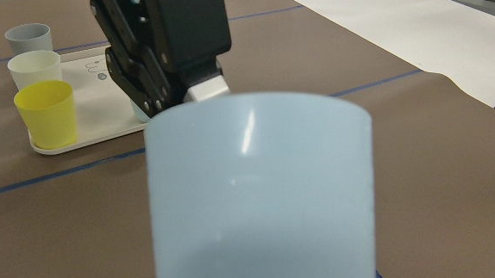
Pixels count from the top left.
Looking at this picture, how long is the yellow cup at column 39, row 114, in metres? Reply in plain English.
At its longest, the yellow cup at column 39, row 114 measures roughly 0.098 metres.
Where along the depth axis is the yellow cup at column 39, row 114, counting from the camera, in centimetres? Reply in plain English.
The distance from the camera to the yellow cup at column 39, row 114 is 52.6 centimetres.
